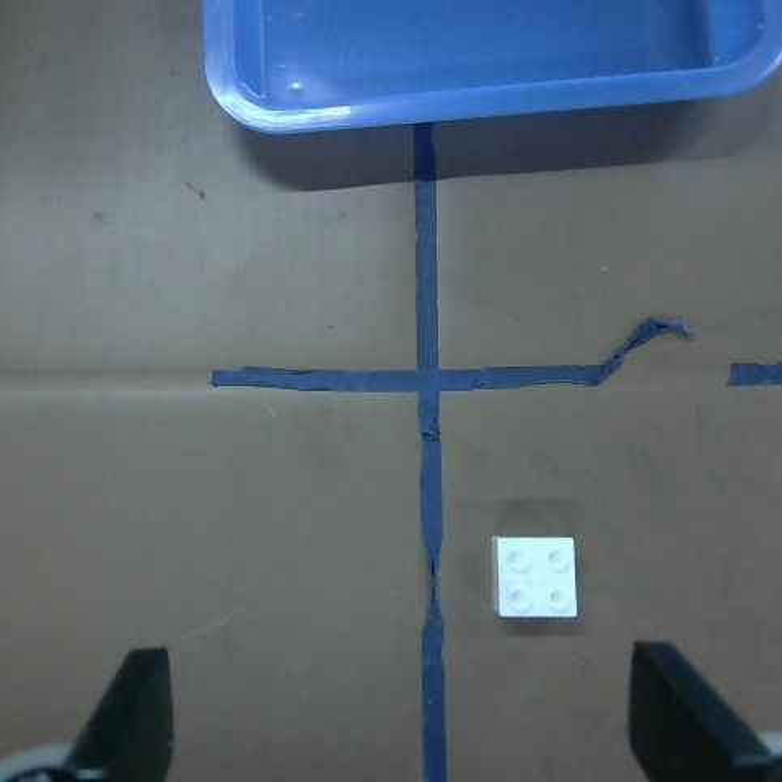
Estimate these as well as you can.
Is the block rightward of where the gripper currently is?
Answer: yes
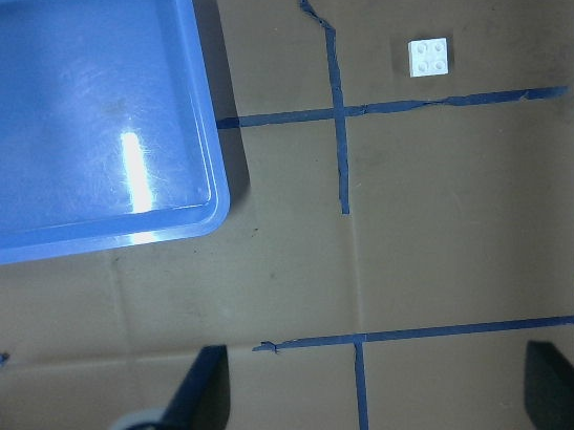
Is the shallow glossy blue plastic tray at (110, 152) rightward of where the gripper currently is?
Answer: no
